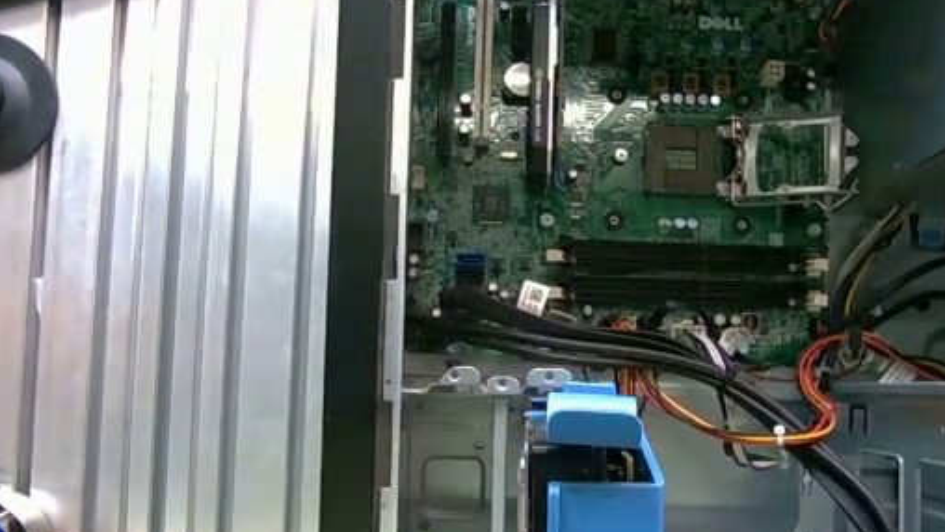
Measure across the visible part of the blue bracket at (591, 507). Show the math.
Real size ~ 2.0 cm
Endpoints: (547, 507), (663, 507)
Size in pixels = 663 - 547 = 116 px
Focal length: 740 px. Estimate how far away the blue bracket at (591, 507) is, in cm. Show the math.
Depth = focal length * real size / size in pixels = 740 * 2.0 / 116 = 12.8 cm
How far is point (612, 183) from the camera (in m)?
0.43
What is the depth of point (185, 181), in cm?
43.7
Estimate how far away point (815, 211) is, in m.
0.43
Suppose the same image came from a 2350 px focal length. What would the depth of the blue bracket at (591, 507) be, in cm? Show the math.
Depth = focal length * real size / size in pixels = 2350 * 2.0 / 116 = 40.5 cm
